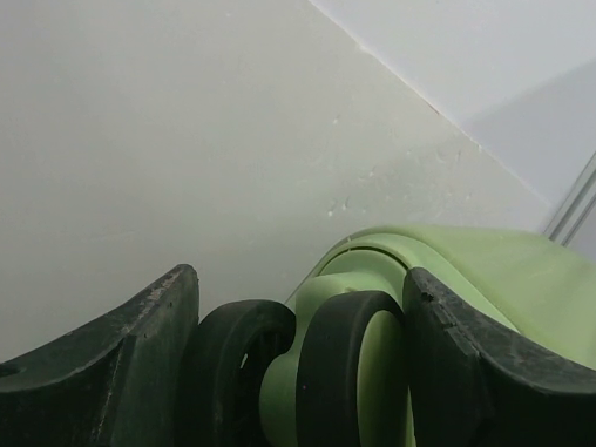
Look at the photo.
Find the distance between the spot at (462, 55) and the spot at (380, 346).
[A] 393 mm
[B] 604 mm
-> A
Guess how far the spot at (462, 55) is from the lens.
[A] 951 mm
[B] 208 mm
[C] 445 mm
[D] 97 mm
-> C
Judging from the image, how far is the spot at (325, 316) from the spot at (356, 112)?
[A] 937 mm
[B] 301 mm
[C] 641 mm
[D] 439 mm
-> B
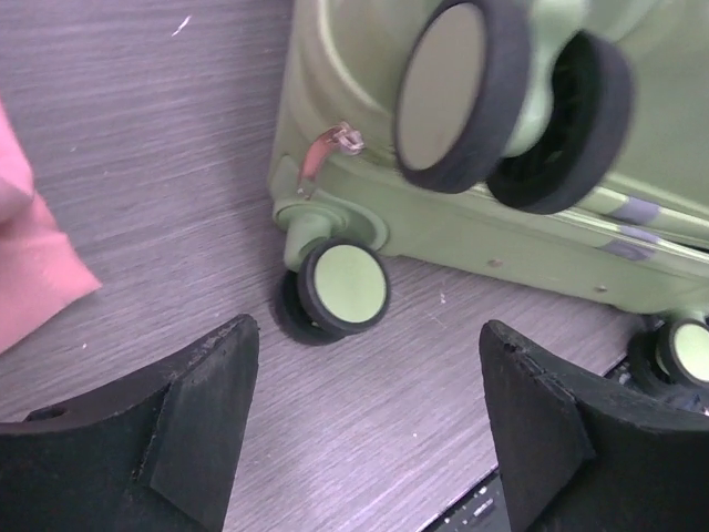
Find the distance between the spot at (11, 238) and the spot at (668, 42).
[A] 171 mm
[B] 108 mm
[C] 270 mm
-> C
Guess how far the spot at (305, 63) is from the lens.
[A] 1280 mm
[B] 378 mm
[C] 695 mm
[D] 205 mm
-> D
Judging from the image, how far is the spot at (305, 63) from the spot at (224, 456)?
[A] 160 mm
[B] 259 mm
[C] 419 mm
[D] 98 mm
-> A
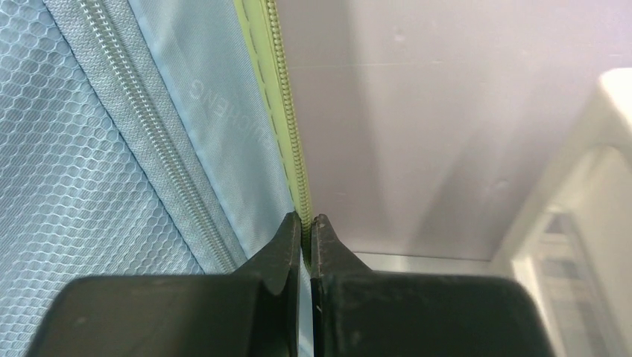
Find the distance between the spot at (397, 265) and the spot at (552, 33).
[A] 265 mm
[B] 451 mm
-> A
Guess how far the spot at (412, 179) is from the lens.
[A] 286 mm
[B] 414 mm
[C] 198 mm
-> A
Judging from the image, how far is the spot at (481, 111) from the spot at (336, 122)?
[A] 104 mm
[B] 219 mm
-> A
